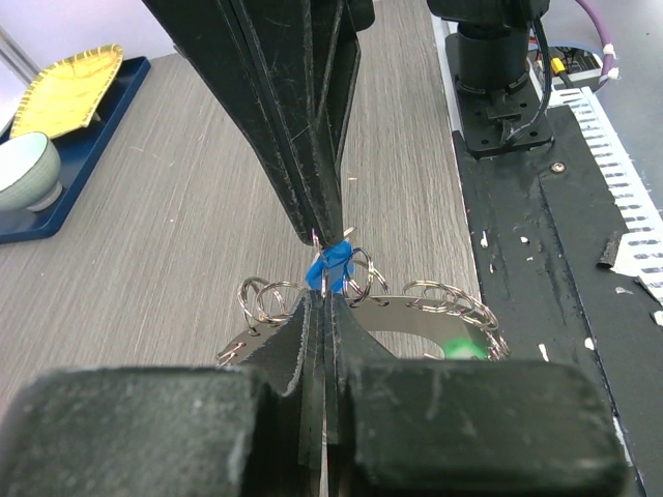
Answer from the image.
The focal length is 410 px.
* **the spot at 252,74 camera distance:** 10.7 cm.
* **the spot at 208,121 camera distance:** 51.3 cm.
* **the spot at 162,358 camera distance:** 32.8 cm.
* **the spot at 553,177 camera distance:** 32.4 cm.
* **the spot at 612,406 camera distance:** 22.9 cm.
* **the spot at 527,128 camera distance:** 34.7 cm.
